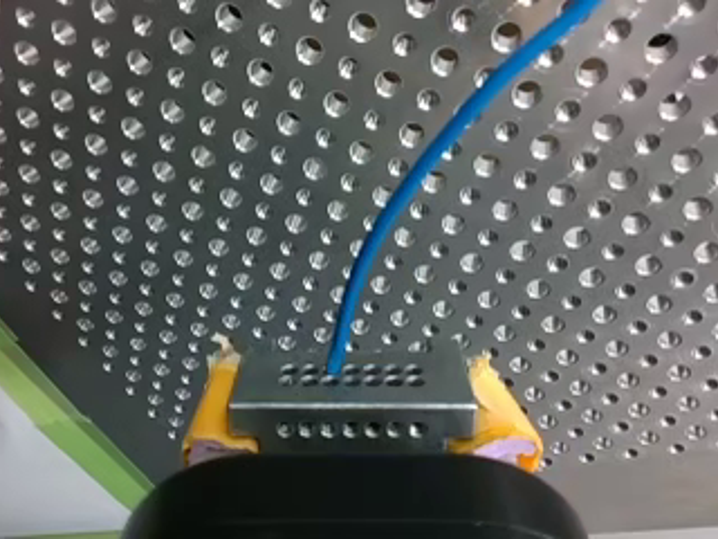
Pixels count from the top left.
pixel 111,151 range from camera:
27.0 cm
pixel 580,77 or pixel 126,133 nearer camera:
Pixel 580,77
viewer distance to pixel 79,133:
26.7 cm
